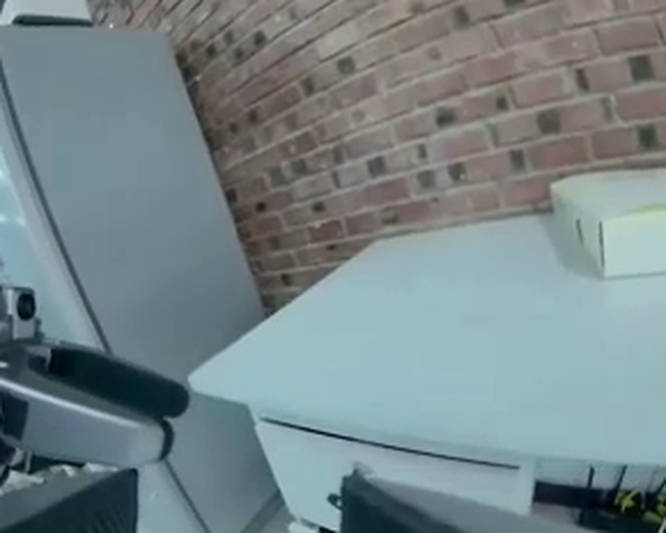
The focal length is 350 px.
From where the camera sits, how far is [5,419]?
0.10 metres

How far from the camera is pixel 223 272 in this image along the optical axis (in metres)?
0.92

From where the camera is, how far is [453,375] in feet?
0.89

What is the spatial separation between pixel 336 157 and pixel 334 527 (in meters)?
0.76

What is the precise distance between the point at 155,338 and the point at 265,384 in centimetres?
51.2

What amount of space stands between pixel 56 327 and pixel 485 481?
825 mm

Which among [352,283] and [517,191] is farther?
[517,191]

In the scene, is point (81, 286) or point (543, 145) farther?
point (543, 145)

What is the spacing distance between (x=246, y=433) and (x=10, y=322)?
0.91 metres

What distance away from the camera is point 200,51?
0.89m

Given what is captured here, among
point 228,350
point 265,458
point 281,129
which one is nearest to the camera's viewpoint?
point 228,350

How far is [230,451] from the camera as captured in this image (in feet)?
2.80

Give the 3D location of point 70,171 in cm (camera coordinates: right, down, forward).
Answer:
(-52.9, -21.5, 57.0)

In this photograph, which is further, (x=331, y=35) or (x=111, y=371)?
(x=331, y=35)

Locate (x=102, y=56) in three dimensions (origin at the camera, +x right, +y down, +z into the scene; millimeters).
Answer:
(-523, -535, 652)

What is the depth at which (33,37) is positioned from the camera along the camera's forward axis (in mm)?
503

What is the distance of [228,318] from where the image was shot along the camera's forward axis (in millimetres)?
913

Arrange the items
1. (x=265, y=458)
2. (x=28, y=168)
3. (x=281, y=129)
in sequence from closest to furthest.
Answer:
(x=28, y=168) → (x=281, y=129) → (x=265, y=458)

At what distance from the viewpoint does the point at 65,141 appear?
0.56 m

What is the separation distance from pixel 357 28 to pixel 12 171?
2.515 ft

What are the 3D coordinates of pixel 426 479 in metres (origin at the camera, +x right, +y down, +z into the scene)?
(0.098, 0.198, 0.300)

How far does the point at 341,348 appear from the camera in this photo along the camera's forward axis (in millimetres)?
364

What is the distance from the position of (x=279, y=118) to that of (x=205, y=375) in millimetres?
714
